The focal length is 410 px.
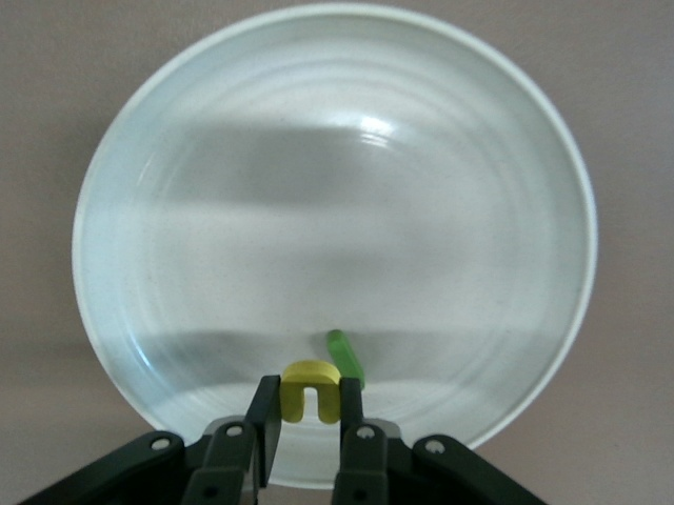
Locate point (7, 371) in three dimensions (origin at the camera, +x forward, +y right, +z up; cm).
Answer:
(19.0, -15.6, -5.5)

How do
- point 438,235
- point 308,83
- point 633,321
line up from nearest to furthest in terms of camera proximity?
1. point 308,83
2. point 438,235
3. point 633,321

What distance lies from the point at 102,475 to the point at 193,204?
0.322ft

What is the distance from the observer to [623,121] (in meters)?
0.17

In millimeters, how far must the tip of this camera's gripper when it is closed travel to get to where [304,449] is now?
47

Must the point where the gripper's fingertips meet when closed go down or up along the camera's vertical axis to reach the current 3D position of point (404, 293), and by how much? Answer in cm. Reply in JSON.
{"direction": "up", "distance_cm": 4.2}

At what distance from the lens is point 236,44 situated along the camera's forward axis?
0.429ft

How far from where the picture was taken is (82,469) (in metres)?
0.10

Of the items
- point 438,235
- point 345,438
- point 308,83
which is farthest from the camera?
point 438,235

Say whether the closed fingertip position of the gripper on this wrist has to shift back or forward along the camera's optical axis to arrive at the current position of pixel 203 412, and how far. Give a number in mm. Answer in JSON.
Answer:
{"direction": "forward", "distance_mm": 22}

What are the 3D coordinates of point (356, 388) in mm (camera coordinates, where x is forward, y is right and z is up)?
(148, 6, -49)

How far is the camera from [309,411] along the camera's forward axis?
0.643ft

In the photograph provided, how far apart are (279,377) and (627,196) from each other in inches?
6.58

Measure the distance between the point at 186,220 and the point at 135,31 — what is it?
71 mm

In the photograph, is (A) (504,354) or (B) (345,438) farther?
(A) (504,354)

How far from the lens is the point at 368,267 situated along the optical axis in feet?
0.58

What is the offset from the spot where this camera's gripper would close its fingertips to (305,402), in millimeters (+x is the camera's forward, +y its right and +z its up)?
(30, -5, -11)

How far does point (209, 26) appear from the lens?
14.7cm

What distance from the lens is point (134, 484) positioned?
9.7cm

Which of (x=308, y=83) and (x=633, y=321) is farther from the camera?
(x=633, y=321)

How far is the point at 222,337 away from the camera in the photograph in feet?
0.60

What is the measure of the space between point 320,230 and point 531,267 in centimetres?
9.2

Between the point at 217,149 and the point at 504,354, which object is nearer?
the point at 217,149

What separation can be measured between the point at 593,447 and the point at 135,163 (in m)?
0.27

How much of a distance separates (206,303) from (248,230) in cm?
3.8

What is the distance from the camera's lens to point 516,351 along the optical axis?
0.18 meters

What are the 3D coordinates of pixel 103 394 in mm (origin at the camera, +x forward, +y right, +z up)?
(197, -115, -68)
